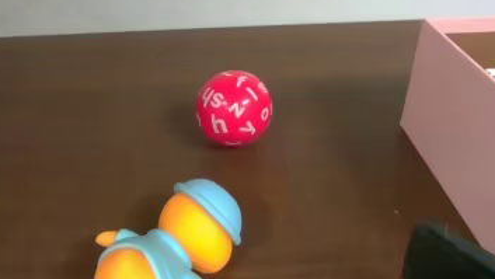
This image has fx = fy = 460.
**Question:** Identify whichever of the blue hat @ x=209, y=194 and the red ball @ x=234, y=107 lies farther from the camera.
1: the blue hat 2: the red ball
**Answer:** 2

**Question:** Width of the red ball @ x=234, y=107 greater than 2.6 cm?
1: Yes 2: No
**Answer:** 1

